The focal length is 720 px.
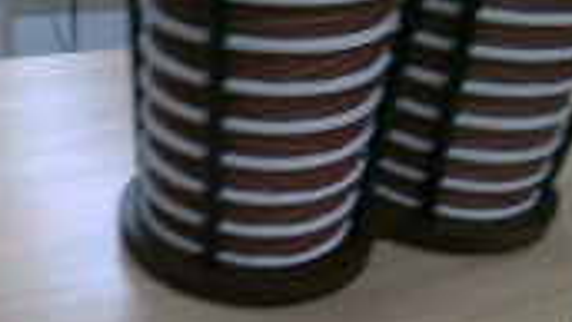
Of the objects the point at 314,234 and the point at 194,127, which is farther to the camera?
the point at 314,234

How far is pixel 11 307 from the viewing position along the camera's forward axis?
24.8 centimetres

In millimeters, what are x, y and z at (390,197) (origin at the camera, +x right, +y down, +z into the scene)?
(43, 16, 324)

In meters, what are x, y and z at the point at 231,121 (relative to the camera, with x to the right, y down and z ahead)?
(-0.019, -0.013, 0.239)

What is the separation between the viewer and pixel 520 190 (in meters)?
0.324

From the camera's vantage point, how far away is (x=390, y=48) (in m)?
0.265

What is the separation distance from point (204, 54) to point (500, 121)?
0.128m

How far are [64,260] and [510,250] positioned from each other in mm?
187

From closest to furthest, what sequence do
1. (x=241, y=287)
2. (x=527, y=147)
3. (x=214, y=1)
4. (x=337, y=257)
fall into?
1. (x=214, y=1)
2. (x=241, y=287)
3. (x=337, y=257)
4. (x=527, y=147)

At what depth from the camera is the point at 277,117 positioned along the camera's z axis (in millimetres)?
240

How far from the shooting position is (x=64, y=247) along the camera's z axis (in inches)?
11.23

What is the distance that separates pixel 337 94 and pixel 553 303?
0.127 m

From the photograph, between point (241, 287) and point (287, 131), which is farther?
point (241, 287)

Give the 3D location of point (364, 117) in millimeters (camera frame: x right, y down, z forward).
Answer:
(26, -15, 267)

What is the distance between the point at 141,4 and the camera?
0.263 m

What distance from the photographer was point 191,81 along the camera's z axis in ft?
0.779

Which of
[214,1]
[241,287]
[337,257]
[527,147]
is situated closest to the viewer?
[214,1]

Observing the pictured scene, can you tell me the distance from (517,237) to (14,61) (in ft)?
1.053

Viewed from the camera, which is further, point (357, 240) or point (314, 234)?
point (357, 240)

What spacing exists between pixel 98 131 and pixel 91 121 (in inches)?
0.54

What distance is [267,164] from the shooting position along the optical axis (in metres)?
0.247

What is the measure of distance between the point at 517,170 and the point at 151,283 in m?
0.155

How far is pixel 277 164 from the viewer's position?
0.248m
